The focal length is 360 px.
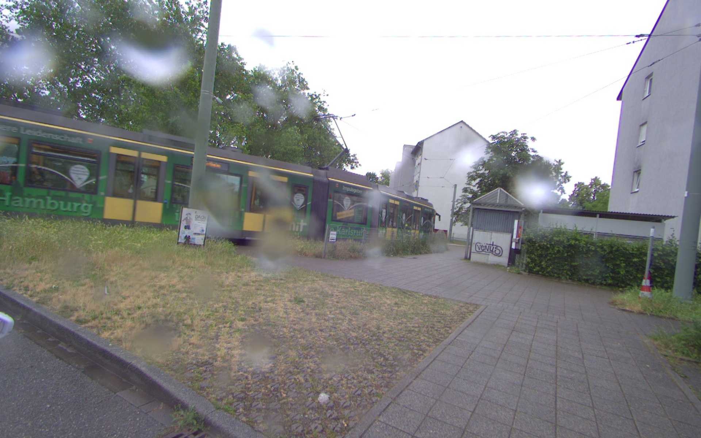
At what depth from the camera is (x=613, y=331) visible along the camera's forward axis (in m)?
6.15

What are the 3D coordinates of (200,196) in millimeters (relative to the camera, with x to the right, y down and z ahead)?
(-3852, -793, 9165)

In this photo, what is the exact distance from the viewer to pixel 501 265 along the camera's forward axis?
15.2 meters

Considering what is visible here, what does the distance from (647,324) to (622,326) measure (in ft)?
2.54

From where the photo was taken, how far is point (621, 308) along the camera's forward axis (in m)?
8.02

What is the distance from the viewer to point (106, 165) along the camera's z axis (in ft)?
35.4

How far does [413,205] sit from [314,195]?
940 centimetres

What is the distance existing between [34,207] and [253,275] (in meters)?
7.24

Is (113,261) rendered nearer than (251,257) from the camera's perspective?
Yes

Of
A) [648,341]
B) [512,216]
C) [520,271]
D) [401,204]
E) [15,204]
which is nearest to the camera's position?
[648,341]

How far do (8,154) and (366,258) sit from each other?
10.8 m

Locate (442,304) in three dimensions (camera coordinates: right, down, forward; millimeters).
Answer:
(1746, 1401, 6959)

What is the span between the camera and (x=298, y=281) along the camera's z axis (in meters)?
7.50

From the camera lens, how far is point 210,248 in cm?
952

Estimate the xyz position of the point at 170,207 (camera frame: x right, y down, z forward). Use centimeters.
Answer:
(-592, -67, 1174)

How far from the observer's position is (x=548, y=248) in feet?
40.0

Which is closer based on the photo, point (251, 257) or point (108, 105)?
point (251, 257)

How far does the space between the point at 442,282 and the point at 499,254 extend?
7226mm

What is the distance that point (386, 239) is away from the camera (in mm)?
15697

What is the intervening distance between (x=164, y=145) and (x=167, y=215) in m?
2.21

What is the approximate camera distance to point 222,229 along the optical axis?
1277 cm

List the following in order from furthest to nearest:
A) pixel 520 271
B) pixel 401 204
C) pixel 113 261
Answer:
pixel 401 204 > pixel 520 271 > pixel 113 261

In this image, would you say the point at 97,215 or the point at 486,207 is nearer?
the point at 97,215
